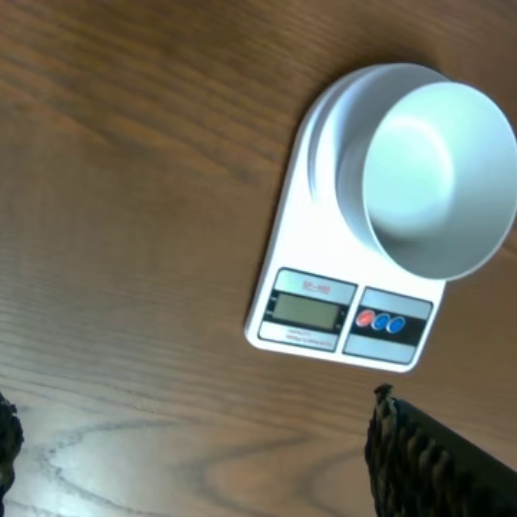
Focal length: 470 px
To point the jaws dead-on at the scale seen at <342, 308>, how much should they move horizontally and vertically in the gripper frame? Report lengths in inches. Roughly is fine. right: 4in / down: 4in
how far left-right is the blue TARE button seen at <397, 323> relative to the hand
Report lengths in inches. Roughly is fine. right: 6in
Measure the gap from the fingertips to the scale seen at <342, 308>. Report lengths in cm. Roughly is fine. 27cm
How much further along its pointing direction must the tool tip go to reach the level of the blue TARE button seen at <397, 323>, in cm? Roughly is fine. 23cm
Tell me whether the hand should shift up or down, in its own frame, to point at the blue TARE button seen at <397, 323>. down
